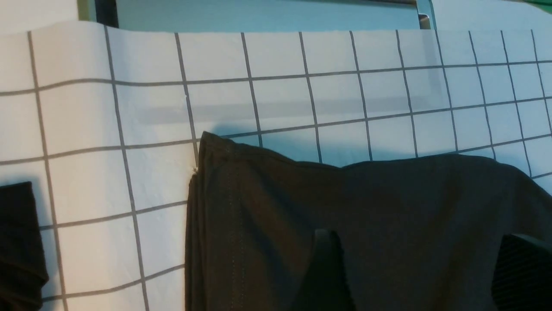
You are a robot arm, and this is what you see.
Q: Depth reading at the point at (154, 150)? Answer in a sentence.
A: The point at (154, 150) lies at roughly 246mm from the camera.
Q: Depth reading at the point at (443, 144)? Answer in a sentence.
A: The point at (443, 144) lies at roughly 336mm from the camera.
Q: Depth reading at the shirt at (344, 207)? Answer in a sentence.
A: The shirt at (344, 207) lies at roughly 274mm from the camera.
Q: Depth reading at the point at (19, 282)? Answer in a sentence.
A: The point at (19, 282) lies at roughly 196mm from the camera.
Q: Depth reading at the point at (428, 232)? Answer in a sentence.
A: The point at (428, 232) lies at roughly 292mm from the camera.
